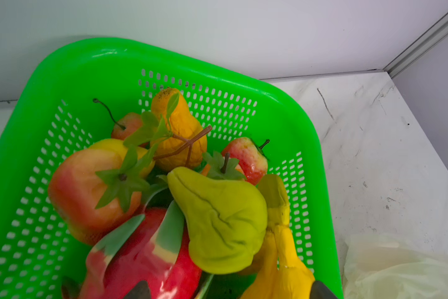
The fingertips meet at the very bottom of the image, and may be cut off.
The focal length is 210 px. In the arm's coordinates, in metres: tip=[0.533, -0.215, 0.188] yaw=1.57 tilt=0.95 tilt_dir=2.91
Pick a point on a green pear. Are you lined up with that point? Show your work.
Green pear: at (220, 223)
Where the gripper would land, going straight down: (198, 291)
Gap right in the image: about 0.004 m
Gap up in the image: about 0.038 m
Image right, in the arm's axes = (cos(yaw), sin(yaw)) = (cos(1.57), sin(1.57)) = (0.001, 1.000)
Image up, in the arm's axes = (-sin(yaw), cos(yaw)) = (-1.000, 0.001)
Move = gap right * image right + gap up * image up = 0.004 * (0.001, 1.000) + 0.038 * (-1.000, 0.001) = (-0.038, 0.004) m
New position = tip + move = (0.533, -0.215) + (-0.038, 0.004) = (0.495, -0.211) m
Distance to move = sqrt((-0.038)^2 + 0.004^2) = 0.038 m
Lined up (within 0.02 m)? 0.038 >= 0.02, so no
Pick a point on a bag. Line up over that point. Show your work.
Bag: at (425, 298)
Where the gripper would land, going straight down: (198, 291)
Gap right in the image: about 0.186 m
Gap up in the image: about -0.008 m
Image right, in the arm's axes = (cos(yaw), sin(yaw)) = (cos(1.57), sin(1.57)) = (0.001, 1.000)
Image up, in the arm's axes = (-sin(yaw), cos(yaw)) = (-1.000, 0.001)
Move = gap right * image right + gap up * image up = 0.186 * (0.001, 1.000) + (-0.008) * (-1.000, 0.001) = (0.008, 0.186) m
New position = tip + move = (0.533, -0.215) + (0.008, 0.186) = (0.541, -0.029) m
Distance to move = sqrt(0.008^2 + 0.186^2) = 0.186 m
Lined up to begin with (within 0.02 m)? 0.186 >= 0.02, so no
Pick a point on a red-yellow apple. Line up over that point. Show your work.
Red-yellow apple: at (83, 190)
Where the gripper would land, going straight down: (198, 291)
Gap right in the image: about -0.084 m
Gap up in the image: about 0.057 m
Image right, in the arm's axes = (cos(yaw), sin(yaw)) = (cos(1.57), sin(1.57)) = (0.001, 1.000)
Image up, in the arm's axes = (-sin(yaw), cos(yaw)) = (-1.000, 0.001)
Move = gap right * image right + gap up * image up = -0.084 * (0.001, 1.000) + 0.057 * (-1.000, 0.001) = (-0.057, -0.084) m
New position = tip + move = (0.533, -0.215) + (-0.057, -0.084) = (0.476, -0.299) m
Distance to move = sqrt((-0.057)^2 + (-0.084)^2) = 0.102 m
Lined up to begin with (within 0.02 m)? 0.102 >= 0.02, so no
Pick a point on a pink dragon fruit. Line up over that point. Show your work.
Pink dragon fruit: at (145, 262)
Where the gripper would land, going straight down: (198, 291)
Gap right in the image: about -0.040 m
Gap up in the image: about 0.017 m
Image right, in the arm's axes = (cos(yaw), sin(yaw)) = (cos(1.57), sin(1.57)) = (0.001, 1.000)
Image up, in the arm's axes = (-sin(yaw), cos(yaw)) = (-1.000, 0.001)
Move = gap right * image right + gap up * image up = -0.040 * (0.001, 1.000) + 0.017 * (-1.000, 0.001) = (-0.017, -0.040) m
New position = tip + move = (0.533, -0.215) + (-0.017, -0.040) = (0.516, -0.255) m
Distance to move = sqrt((-0.017)^2 + (-0.040)^2) = 0.043 m
Lined up to begin with (within 0.02 m)? 0.043 >= 0.02, so no
